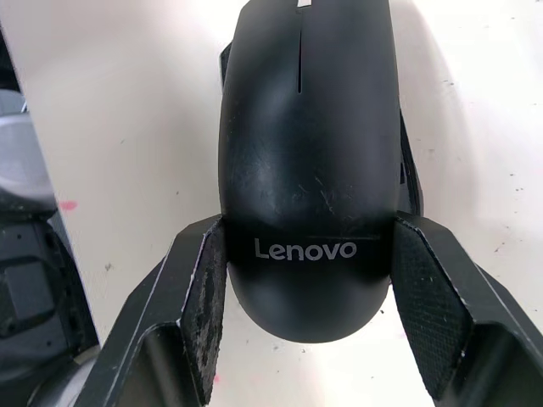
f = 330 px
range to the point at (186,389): 6.2 centimeters
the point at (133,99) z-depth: 14.3 centimeters
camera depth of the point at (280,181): 8.3 centimeters
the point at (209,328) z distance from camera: 7.0 centimeters
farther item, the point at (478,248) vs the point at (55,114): the point at (55,114)
